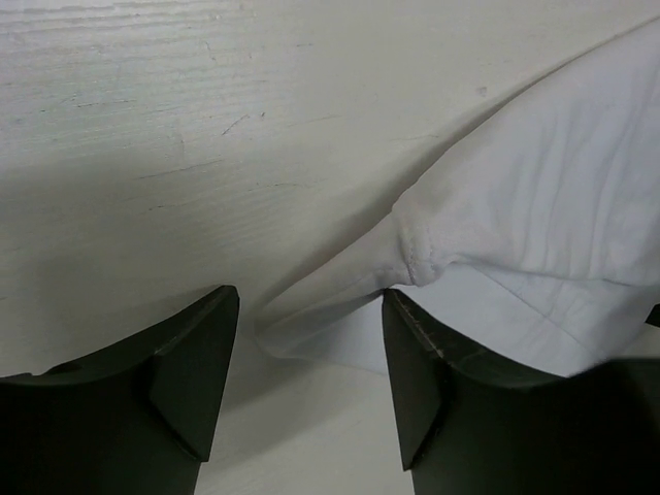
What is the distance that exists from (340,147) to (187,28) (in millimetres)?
63

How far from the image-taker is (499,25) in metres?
0.17

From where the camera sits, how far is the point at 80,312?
126mm

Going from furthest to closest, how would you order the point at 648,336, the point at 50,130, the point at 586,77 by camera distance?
the point at 648,336 → the point at 586,77 → the point at 50,130

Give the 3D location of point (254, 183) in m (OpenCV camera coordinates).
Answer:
(-0.023, -0.024, 0.140)

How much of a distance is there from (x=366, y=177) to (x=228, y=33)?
0.07 meters

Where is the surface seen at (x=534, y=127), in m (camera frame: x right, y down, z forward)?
(0.090, -0.052, 0.170)

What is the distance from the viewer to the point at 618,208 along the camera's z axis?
0.24 meters

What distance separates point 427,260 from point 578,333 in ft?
0.67

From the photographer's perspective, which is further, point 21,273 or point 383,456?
point 383,456

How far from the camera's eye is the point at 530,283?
0.23 meters

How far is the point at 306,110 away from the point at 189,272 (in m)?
0.07

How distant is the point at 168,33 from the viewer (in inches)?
4.49

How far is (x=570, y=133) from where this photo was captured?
0.19 metres

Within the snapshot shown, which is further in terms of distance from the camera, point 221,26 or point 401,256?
point 401,256

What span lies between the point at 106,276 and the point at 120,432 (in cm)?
7.3

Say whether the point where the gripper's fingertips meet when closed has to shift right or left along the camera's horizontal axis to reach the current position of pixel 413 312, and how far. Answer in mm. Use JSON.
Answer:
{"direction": "right", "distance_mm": 31}

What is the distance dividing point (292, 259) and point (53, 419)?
10.9 cm

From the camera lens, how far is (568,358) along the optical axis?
0.946 feet

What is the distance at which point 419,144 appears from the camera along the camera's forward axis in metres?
0.17

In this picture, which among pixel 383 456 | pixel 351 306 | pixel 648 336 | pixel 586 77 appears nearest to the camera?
pixel 351 306

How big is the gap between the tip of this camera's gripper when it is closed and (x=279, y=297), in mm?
13

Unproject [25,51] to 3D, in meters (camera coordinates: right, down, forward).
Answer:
(-0.075, -0.051, 0.101)

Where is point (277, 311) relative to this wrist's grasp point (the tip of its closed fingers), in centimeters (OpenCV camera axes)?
(-1.2, 0.7, 0.7)

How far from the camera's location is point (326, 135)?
0.481 feet

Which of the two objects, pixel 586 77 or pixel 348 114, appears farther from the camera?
pixel 586 77

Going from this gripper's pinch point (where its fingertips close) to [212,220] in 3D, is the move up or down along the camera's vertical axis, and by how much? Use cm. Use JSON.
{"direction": "up", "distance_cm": 2.7}
